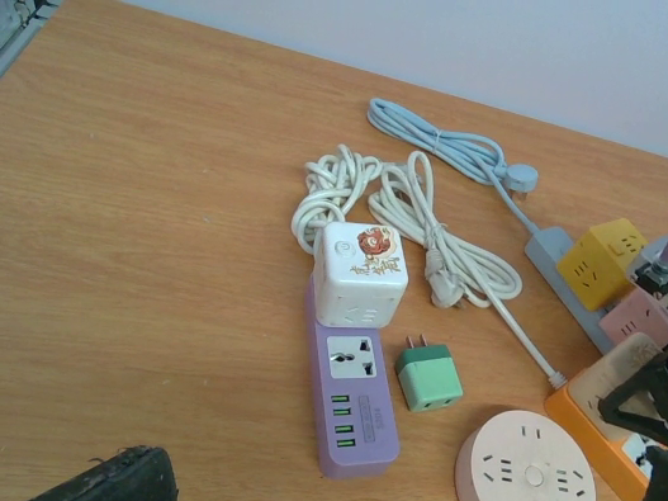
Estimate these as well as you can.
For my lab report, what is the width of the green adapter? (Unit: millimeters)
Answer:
44
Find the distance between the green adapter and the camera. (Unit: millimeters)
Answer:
381
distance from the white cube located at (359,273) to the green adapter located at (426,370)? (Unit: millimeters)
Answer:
99
